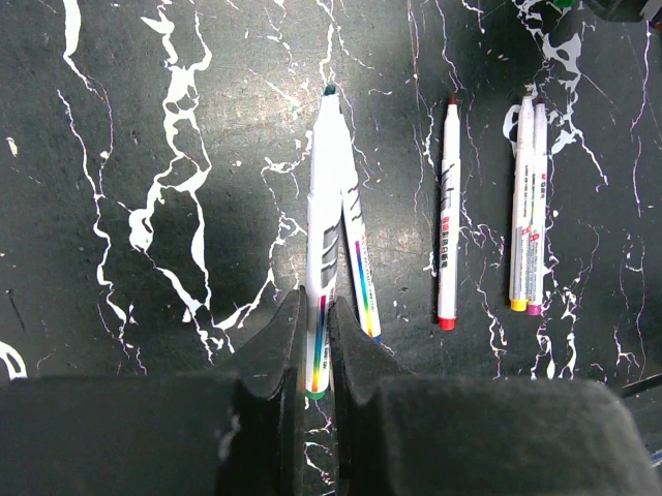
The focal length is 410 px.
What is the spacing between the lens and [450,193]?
0.738 ft

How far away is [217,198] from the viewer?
20.3cm

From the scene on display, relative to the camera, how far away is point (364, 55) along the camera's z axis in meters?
0.208

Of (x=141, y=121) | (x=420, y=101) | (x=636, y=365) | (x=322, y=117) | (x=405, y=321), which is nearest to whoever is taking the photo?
(x=322, y=117)

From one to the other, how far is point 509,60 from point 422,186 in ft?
0.289

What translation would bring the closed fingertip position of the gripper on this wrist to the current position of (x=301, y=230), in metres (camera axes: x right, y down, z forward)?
(-0.010, -0.029, 0.068)

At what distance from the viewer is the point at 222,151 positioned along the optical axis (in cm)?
20.0

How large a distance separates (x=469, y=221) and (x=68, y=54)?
220mm

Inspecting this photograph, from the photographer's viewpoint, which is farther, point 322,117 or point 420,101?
point 420,101

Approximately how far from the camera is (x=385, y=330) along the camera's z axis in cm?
24.1

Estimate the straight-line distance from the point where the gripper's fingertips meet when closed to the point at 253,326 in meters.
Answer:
0.082

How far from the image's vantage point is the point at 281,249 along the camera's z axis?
0.216 meters

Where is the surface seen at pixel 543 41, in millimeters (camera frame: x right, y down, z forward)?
(127, -121, 233)

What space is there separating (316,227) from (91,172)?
0.126 meters

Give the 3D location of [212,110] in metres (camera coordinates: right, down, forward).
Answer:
(-0.054, -0.068, 0.195)

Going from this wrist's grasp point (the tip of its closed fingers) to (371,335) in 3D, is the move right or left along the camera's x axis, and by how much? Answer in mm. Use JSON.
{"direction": "right", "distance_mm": 29}

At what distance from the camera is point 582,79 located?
0.244 m

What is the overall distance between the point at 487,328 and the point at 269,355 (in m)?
0.209

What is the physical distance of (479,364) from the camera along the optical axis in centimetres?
26.3

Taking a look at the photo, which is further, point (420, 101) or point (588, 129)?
point (588, 129)

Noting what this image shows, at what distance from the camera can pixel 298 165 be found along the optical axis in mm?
210

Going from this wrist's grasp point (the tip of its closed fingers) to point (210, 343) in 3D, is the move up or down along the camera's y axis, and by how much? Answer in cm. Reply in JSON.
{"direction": "down", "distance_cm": 3.1}

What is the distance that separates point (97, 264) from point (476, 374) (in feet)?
0.762

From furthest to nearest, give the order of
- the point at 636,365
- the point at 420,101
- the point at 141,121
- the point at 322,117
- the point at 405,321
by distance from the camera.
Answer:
the point at 636,365, the point at 405,321, the point at 420,101, the point at 141,121, the point at 322,117

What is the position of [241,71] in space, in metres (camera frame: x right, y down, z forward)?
(-0.040, -0.086, 0.195)

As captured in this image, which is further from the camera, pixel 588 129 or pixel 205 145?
pixel 588 129

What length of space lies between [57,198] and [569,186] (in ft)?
0.945
